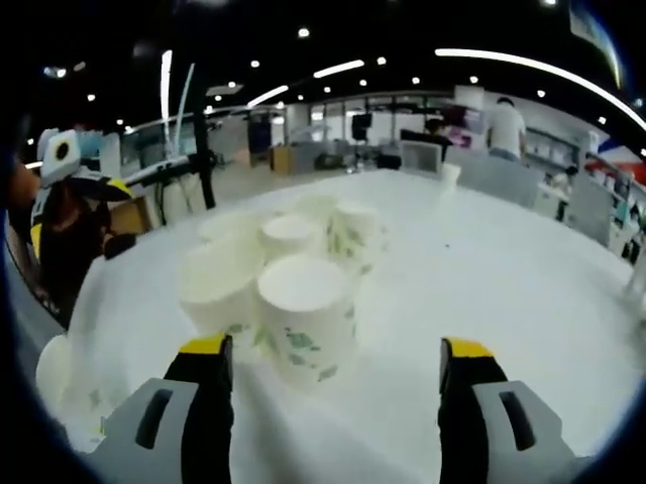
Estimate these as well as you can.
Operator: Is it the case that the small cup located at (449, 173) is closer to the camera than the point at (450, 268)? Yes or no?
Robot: no
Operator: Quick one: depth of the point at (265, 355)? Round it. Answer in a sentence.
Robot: From the viewpoint of this photo, the point at (265, 355) is 0.14 m away.
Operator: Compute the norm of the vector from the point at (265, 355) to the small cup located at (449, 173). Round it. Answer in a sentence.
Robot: Measured point to point, the point at (265, 355) and the small cup located at (449, 173) are 0.76 m apart.
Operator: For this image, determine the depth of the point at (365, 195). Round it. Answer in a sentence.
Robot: Seen from the camera, the point at (365, 195) lies at a depth of 0.56 m.
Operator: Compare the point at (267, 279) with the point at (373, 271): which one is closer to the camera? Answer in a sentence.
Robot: The nearer to the camera, of the point at (267, 279) and the point at (373, 271), is the point at (267, 279).
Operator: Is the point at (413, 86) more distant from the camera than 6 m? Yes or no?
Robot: no
